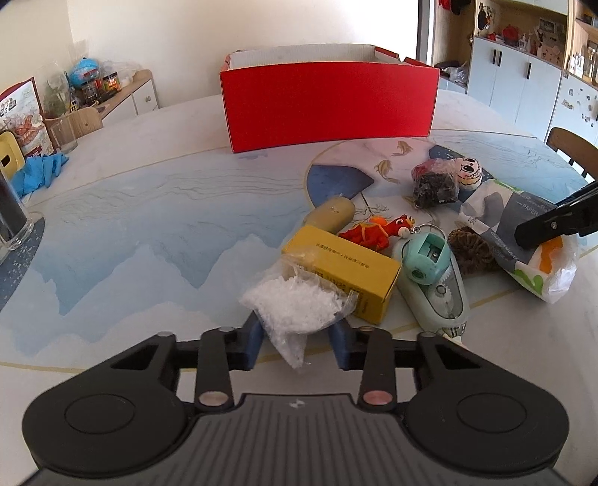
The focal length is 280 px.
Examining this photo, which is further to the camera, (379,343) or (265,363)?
(265,363)

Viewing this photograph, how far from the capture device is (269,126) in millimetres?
316

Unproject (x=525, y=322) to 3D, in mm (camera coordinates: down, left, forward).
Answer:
(55, -175, 153)

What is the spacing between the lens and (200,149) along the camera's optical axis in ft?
1.176

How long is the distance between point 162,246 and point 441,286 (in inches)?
8.91

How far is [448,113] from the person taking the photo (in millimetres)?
446

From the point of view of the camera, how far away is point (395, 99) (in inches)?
12.07

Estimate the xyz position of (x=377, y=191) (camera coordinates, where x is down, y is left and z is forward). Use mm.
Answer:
(-58, -83, 267)

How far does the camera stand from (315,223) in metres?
0.214

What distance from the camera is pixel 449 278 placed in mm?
170

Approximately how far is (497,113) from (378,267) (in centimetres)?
65.4

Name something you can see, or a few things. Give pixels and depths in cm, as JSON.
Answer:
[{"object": "red open box", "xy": [329, 101], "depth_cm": 30.1}, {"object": "yellow box", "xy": [344, 270], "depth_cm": 16.2}, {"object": "teal sharpener", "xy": [430, 257], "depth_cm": 16.2}, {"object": "red toy keychain", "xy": [373, 232], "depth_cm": 20.1}]

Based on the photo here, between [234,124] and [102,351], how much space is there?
0.275m

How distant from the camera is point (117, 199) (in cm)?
29.3

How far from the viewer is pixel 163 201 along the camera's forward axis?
27.9cm

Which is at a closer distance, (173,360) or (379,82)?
(173,360)

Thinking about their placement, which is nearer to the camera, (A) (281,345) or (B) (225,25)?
(A) (281,345)

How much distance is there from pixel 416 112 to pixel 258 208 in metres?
0.259
